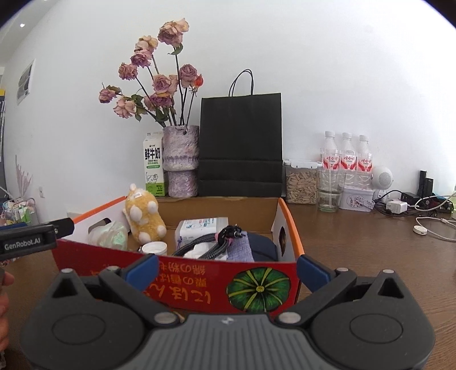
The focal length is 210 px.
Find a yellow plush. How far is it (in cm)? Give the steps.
Position in the image: (148, 226)
Endpoints: (132, 183), (152, 241)
Size in the image = √((152 − 132)² + (241 − 183)²) = 61 px
Physical size ≈ 10.2 cm
Depth = focal length × physical size / size in the image = 210 × 10.2 / 61 = 35.1 cm
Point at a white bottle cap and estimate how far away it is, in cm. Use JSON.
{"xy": [159, 248], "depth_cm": 31.3}
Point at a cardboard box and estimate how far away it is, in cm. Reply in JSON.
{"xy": [198, 285], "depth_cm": 19.2}
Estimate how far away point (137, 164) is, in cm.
84.4
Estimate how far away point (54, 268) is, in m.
0.257
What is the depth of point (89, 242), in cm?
28.6
